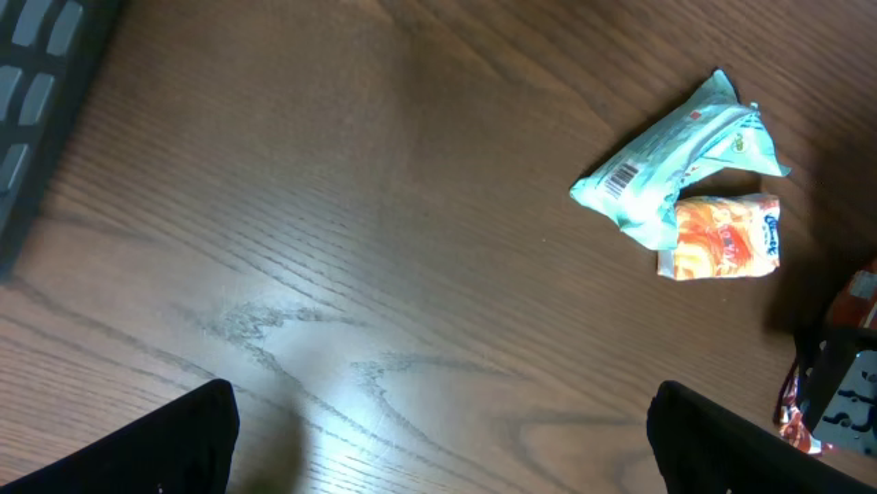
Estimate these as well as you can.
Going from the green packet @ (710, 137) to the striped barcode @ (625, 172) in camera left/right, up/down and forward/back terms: 4.4 cm left, 1.8 cm down and 1.7 cm forward.
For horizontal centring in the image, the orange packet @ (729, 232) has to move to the left.
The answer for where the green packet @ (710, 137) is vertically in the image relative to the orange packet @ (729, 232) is up.
